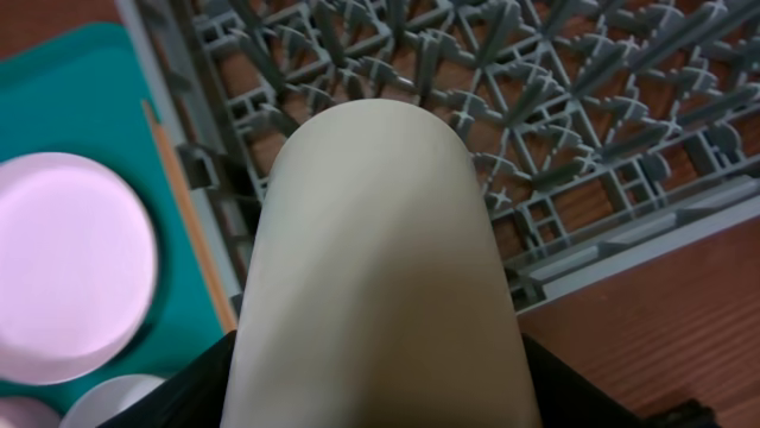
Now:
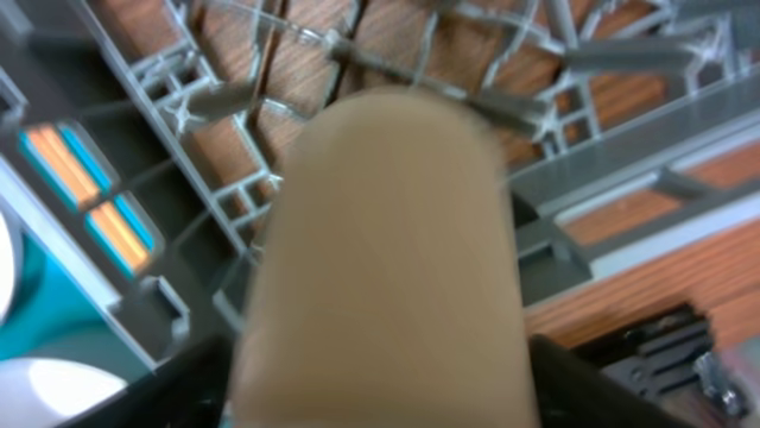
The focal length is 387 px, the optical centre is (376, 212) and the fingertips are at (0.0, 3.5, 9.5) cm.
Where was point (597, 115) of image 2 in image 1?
[561, 220]
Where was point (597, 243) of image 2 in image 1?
[550, 277]
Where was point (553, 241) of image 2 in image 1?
[525, 285]
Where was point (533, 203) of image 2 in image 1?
[516, 269]
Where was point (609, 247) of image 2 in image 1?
[557, 277]
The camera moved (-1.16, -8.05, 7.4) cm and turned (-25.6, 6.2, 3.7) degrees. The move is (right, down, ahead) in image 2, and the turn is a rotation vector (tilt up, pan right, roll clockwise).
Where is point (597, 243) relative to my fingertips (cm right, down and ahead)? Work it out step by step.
Same point in image 1: (550, 277)
Lens distortion: small
With the camera's turn undone = (550, 277) rotated by (25.6, -6.2, -3.7) degrees = (504, 91)
Parallax in y = 91 - 243 = -152 px
Pixels from centre = 91 - 212 = -121 px
Depth = (focal length * move down - pixels from centre * move ahead) / parallax = (387 * (-8.05) - (-121) * 7.4) / (-152) = (-3115.35 - (-895.4)) / (-152) = -2219.95 / (-152) = 14.6 cm
Right of the camera = (x - centre x) * depth / focal length = (597 - 376) * 14.6 / 387 = 8.3 cm
Down from the camera = (y - centre y) * depth / focal length = (243 - 212) * 14.6 / 387 = 1.2 cm
Offset = (right, down, depth) - fingertips = (8.3, 1.2, 14.6) - (0.0, 3.5, 9.5) = (8.3, -2.3, 5.1) cm
Would closing now pinch that exact spot? no
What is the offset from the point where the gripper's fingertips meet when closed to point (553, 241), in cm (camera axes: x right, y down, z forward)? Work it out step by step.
Same point in image 1: (525, 285)
Lens distortion: small
With the camera's turn undone = (525, 285) rotated by (25.6, -6.2, -3.7) degrees = (479, 101)
Parallax in y = 101 - 241 = -140 px
Pixels from centre = 101 - 212 = -111 px
Depth = (focal length * move down - pixels from centre * move ahead) / parallax = (387 * (-8.05) - (-111) * 7.4) / (-140) = (-3115.35 - (-821.4)) / (-140) = -2293.95 / (-140) = 16.4 cm
Right of the camera = (x - centre x) * depth / focal length = (553 - 376) * 16.4 / 387 = 7.5 cm
Down from the camera = (y - centre y) * depth / focal length = (241 - 212) * 16.4 / 387 = 1.2 cm
Offset = (right, down, depth) - fingertips = (7.5, 1.2, 16.4) - (0.0, 3.5, 9.5) = (7.5, -2.3, 6.9) cm
Would closing now pinch that exact spot? no
